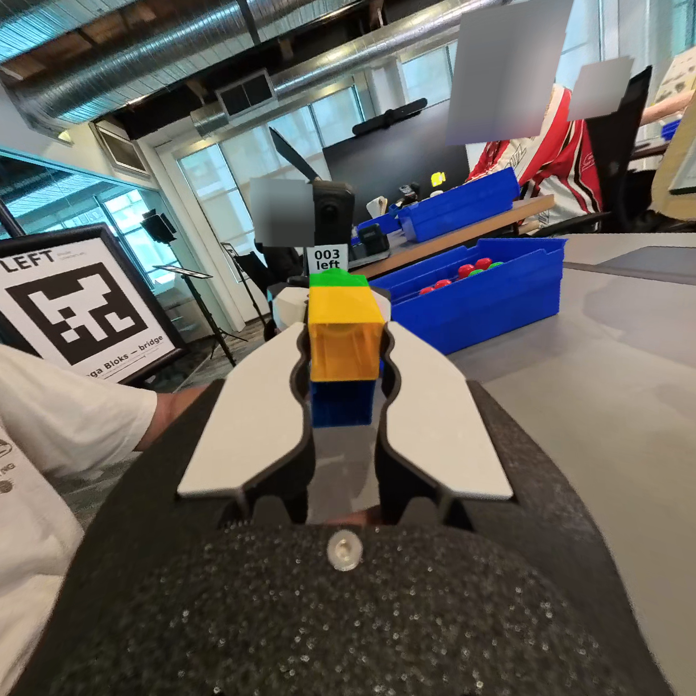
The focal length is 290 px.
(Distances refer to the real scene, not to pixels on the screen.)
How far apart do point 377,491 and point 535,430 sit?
0.147 meters

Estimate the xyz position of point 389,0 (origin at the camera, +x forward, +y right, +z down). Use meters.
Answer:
(3.596, 0.507, -4.275)

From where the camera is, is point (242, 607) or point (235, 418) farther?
point (235, 418)

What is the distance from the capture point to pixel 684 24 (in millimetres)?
4133

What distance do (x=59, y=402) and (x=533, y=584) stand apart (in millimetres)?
487

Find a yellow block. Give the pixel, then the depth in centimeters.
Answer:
[344, 350], 12.2 centimeters

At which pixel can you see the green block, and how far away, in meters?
[335, 279], 0.152 meters

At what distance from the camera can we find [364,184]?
365.4 centimetres

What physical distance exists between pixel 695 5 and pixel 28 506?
812.6 centimetres

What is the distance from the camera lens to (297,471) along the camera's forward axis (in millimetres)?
71

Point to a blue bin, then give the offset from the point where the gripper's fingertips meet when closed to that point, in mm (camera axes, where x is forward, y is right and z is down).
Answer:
[478, 301], offset (244, 174, -52)

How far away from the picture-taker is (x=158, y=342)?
2.145ft

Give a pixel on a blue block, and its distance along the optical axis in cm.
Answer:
[340,405], 15.1 cm

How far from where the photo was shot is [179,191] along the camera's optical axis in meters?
4.552

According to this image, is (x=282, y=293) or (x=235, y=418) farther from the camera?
(x=282, y=293)

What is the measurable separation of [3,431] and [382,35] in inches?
203.05

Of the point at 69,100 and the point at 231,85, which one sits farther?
the point at 231,85

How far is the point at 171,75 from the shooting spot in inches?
107.23

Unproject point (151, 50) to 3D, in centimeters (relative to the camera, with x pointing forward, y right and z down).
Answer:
(244.3, -164.5, -248.5)

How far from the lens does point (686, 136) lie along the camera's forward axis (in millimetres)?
269

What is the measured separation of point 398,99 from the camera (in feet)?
13.694
